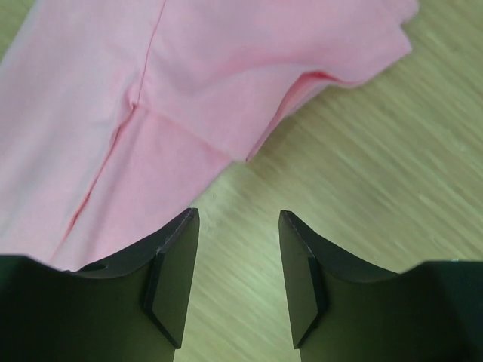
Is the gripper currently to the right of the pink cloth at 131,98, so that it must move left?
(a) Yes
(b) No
(a)
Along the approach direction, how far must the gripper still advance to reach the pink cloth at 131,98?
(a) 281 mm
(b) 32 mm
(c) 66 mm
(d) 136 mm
(d)
